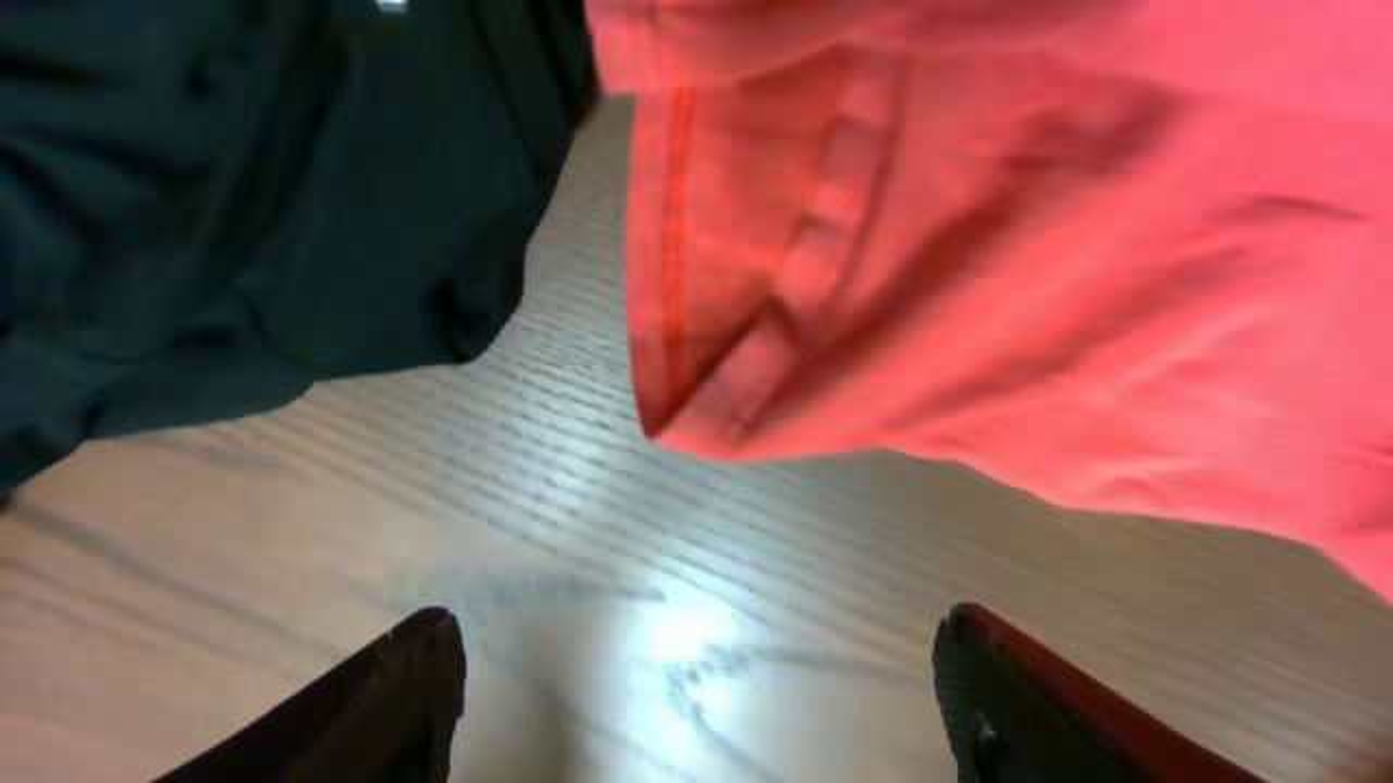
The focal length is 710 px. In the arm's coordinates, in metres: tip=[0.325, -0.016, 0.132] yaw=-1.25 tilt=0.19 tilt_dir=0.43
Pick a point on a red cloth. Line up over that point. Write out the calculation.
Red cloth: pixel (1013, 214)
Going straight down, the gripper lands at: (708, 385)
Gap right in the picture: about 0.088 m
Gap up in the picture: about 0.055 m
Picture right, in the arm's axes = (cos(yaw), sin(yaw)) = (cos(-1.25), sin(-1.25)) = (0.315, -0.949)
Picture up, in the arm's axes = (-sin(yaw), cos(yaw)) = (0.949, 0.315)
Move = gap right * picture right + gap up * picture up = 0.088 * (0.315, -0.949) + 0.055 * (0.949, 0.315) = (0.080, -0.066) m
Target = tip + move = (0.325, -0.016) + (0.080, -0.066) = (0.405, -0.082) m
Distance to move = sqrt(0.080^2 + (-0.066)^2) = 0.104 m
Lined up to begin with (within 0.02 m)? 0.104 >= 0.02, so no
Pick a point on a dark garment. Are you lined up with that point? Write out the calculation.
Dark garment: pixel (284, 159)
Going straight down, the gripper lands at: (708, 385)
Gap right in the picture: about -0.120 m
Gap up in the picture: about 0.067 m
Picture right, in the arm's axes = (cos(yaw), sin(yaw)) = (cos(-1.25), sin(-1.25)) = (0.315, -0.949)
Picture up, in the arm's axes = (-sin(yaw), cos(yaw)) = (0.949, 0.315)
Move = gap right * picture right + gap up * picture up = -0.120 * (0.315, -0.949) + 0.067 * (0.949, 0.315) = (0.026, 0.135) m
Target = tip + move = (0.325, -0.016) + (0.026, 0.135) = (0.351, 0.119) m
Distance to move = sqrt(0.026^2 + 0.135^2) = 0.137 m
Lined up (within 0.02 m)? 0.137 >= 0.02, so no
